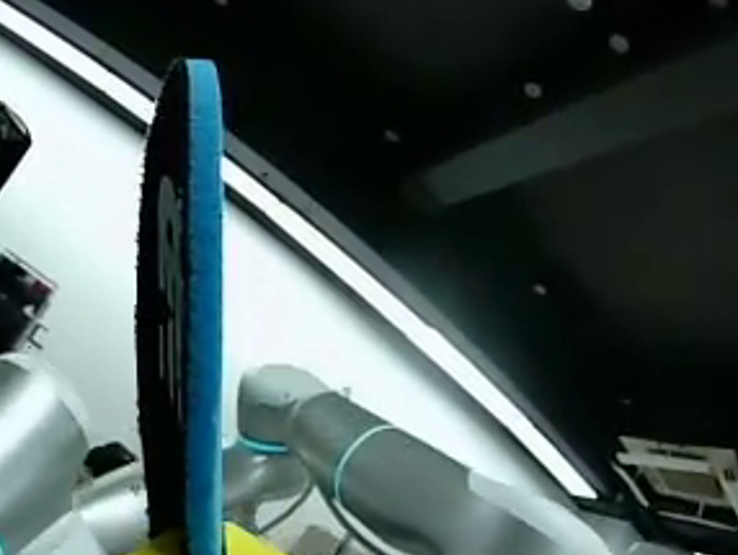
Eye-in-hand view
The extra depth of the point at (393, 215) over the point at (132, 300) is 0.58 metres.
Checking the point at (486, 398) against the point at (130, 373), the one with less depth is the point at (130, 373).
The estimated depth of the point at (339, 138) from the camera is 3.34 metres.
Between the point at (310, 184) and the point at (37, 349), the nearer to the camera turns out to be the point at (37, 349).
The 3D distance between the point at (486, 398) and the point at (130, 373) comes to 2.39 metres.
